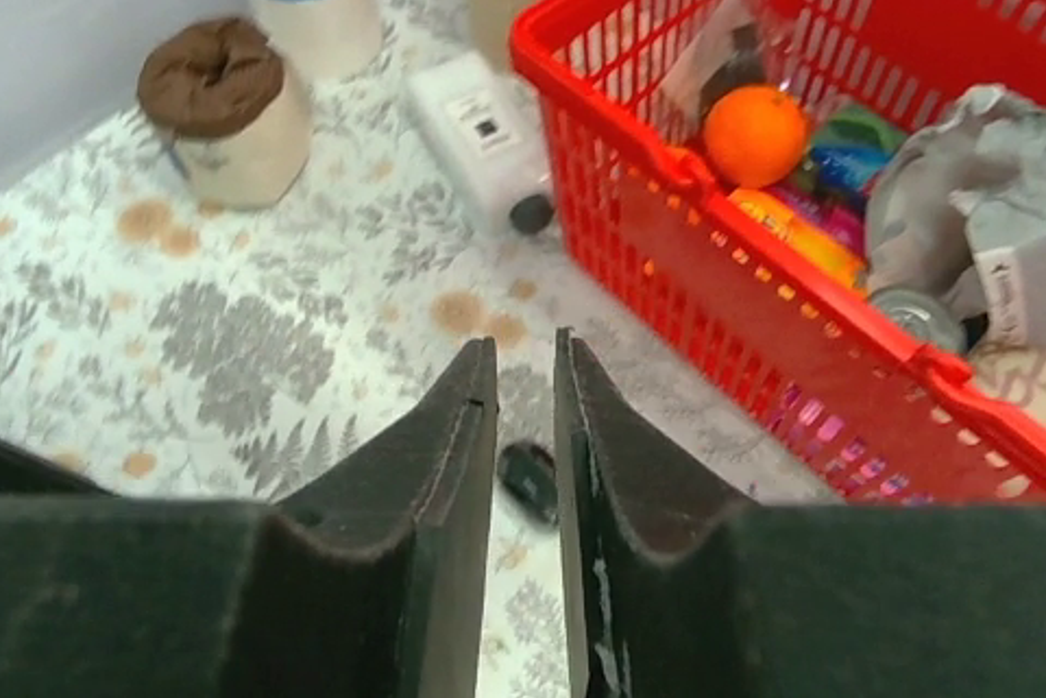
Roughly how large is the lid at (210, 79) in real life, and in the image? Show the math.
Real size: about 10.6 cm
Endpoints: (153, 121), (266, 39)
Apparent size = sqrt((266 - 153)^2 + (121 - 39)^2) = 140 px
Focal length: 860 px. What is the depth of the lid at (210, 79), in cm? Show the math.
Distance from the camera = focal length * real size / apparent size = 860 * 10.6 / 140 = 65.1 cm
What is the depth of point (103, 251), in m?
0.699
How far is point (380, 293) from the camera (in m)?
0.677
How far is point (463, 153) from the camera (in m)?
0.698
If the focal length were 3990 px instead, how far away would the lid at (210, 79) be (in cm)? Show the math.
Distance from the camera = focal length * real size / apparent size = 3990 * 10.6 / 140 = 302.1 cm
